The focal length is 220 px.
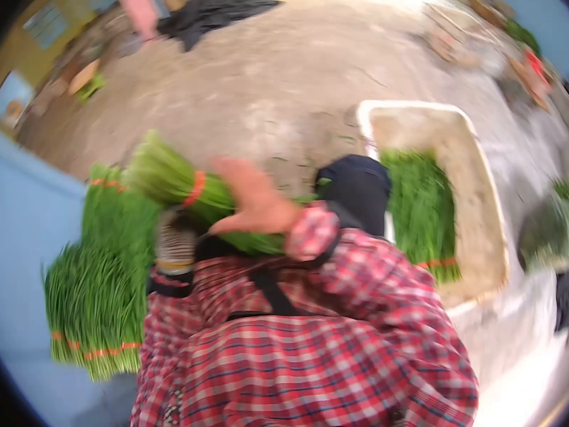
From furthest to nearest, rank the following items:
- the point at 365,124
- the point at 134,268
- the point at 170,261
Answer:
the point at 134,268, the point at 365,124, the point at 170,261

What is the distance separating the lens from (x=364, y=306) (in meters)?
0.267

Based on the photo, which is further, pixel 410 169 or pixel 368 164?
pixel 410 169

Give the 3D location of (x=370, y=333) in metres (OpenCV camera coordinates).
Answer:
(0.087, 0.125, 0.189)

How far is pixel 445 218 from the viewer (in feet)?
2.209

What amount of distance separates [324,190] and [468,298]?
1.855 ft

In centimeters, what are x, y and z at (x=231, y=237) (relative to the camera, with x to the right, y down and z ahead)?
(-9.7, 4.4, 39.1)

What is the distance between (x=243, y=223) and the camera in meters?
0.299

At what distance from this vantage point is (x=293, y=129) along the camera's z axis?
3.164 feet

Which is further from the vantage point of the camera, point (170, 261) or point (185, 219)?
point (185, 219)

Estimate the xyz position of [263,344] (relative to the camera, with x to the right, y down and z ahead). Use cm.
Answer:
(-2.4, 14.2, 20.5)

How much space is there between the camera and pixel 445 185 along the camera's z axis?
68.5 cm

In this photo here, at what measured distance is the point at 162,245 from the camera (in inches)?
12.25

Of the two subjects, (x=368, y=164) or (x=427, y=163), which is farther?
(x=427, y=163)

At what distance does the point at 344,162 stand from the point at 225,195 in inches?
10.83

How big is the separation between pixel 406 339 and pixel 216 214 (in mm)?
312

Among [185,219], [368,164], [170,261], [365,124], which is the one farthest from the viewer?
[365,124]

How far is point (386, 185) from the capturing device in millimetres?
449

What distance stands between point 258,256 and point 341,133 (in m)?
0.720

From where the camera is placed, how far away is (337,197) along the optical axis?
460 mm

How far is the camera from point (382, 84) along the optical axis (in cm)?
92.4

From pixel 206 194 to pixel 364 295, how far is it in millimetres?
273

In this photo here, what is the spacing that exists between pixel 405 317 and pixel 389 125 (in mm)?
708
